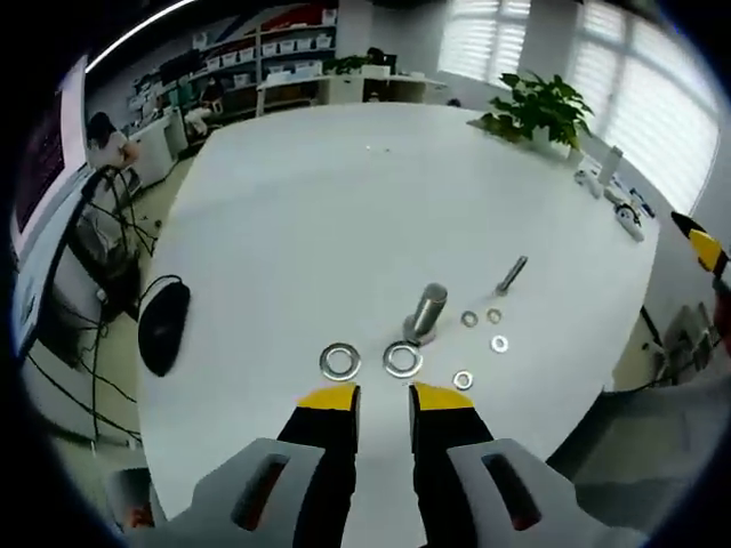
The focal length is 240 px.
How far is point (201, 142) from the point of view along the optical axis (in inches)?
100.45

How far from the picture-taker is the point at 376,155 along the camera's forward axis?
46.9 centimetres

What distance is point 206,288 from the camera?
0.237 metres

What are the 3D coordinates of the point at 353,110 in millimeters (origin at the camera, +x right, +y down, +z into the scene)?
(-110, -642, 754)

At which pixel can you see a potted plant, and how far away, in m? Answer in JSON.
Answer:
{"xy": [540, 109], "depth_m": 0.543}

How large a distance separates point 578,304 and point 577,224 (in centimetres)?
26.9

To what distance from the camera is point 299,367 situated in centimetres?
19.9

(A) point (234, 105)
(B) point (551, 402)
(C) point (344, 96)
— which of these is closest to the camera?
(B) point (551, 402)

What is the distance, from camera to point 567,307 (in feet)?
0.863

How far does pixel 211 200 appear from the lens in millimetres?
347

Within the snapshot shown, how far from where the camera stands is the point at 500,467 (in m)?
0.048

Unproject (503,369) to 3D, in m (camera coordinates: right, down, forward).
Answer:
(0.122, 0.092, 0.210)

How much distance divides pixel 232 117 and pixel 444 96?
3748 mm

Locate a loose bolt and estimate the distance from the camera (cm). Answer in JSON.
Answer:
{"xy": [511, 274], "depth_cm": 24.4}

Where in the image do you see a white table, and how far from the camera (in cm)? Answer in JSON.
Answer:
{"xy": [308, 217], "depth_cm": 32.4}

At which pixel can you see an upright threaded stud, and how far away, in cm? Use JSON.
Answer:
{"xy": [426, 311], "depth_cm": 18.7}

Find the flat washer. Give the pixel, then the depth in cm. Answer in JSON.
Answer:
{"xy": [402, 360], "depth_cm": 21.3}

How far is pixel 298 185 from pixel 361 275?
22.6 centimetres

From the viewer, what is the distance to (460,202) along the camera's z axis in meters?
0.381

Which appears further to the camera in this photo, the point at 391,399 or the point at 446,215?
the point at 446,215

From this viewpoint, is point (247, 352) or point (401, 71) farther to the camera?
point (401, 71)

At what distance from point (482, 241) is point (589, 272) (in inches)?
9.20
